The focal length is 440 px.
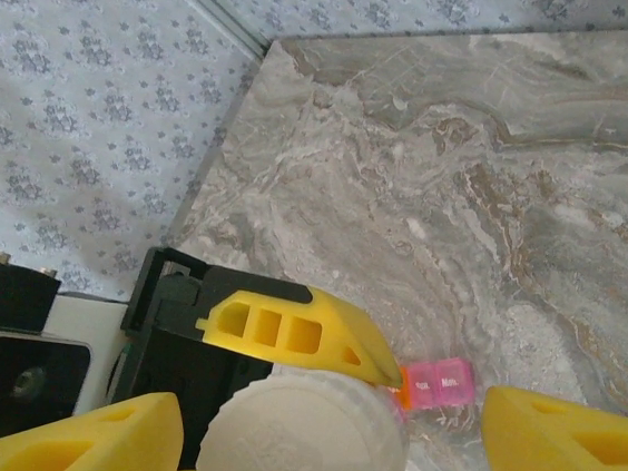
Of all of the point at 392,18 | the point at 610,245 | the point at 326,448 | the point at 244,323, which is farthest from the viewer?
the point at 392,18

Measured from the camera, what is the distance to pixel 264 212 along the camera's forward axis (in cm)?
65.7

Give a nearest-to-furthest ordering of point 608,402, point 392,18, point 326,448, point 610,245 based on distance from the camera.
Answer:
point 326,448 < point 608,402 < point 610,245 < point 392,18

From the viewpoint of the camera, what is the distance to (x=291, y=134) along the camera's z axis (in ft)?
2.23

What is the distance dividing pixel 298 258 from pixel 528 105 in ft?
1.07

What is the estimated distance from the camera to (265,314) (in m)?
0.14

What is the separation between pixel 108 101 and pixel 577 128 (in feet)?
2.18

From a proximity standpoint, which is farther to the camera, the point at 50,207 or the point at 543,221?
the point at 50,207

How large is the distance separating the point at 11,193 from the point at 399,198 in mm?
564

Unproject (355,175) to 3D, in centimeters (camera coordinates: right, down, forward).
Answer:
(5.5, -7.9, 57.1)

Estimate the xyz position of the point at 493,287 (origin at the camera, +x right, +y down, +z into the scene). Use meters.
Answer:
(0.175, 0.051, 0.415)

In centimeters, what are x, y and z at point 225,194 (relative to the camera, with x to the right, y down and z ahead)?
(-14.7, -6.8, 73.1)

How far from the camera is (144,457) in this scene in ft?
0.25

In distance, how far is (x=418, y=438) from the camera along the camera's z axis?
0.41m

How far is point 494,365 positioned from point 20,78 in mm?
710

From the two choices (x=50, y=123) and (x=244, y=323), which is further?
(x=50, y=123)

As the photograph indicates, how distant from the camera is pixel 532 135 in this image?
1.454ft

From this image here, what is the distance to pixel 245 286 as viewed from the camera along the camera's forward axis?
0.14 m

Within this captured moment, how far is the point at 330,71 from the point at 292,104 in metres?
0.08

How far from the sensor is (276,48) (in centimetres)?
78.7

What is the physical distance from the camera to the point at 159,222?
823 mm

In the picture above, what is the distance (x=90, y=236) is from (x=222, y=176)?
0.24m

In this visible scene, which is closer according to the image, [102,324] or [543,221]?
[102,324]
